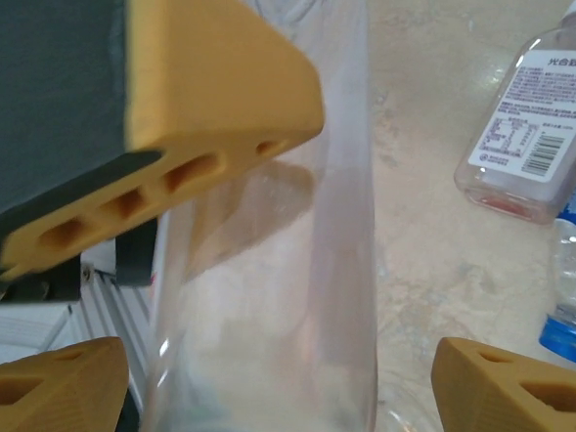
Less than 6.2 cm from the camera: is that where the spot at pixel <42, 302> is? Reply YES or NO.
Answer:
NO
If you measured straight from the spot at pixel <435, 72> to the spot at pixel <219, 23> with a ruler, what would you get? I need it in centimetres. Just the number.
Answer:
35.6
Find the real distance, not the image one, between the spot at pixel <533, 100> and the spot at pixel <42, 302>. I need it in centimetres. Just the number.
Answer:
30.1
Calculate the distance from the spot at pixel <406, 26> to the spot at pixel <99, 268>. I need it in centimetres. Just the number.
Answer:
56.1
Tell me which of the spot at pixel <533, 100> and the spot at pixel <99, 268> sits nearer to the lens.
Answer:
spot at pixel <533, 100>
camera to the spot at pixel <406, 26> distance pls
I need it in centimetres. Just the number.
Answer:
40.9
